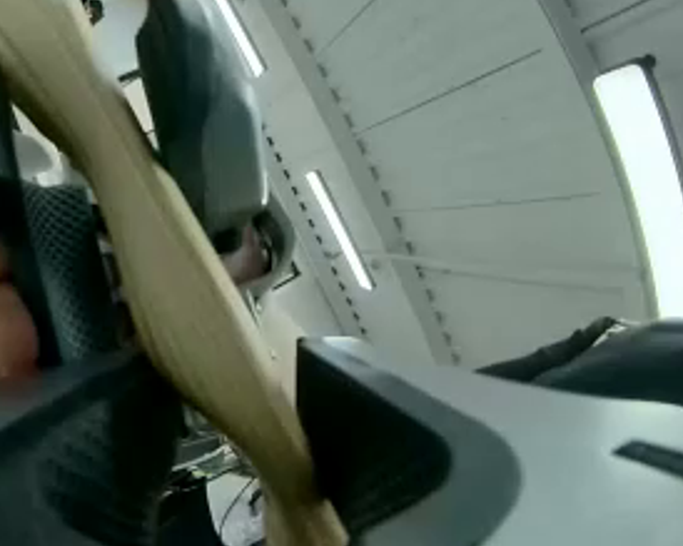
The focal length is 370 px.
distance camera pixel 405,297

about 339 centimetres

Give me the depth of pixel 422,270.

about 325 centimetres

Depth of pixel 342,213 minus depth of pixel 552,58?

about 203 centimetres

Could you estimate how far pixel 382,21 is from the camera?

about 198 centimetres

Which object has the greater depth, pixel 362,16 or pixel 272,8?

pixel 272,8

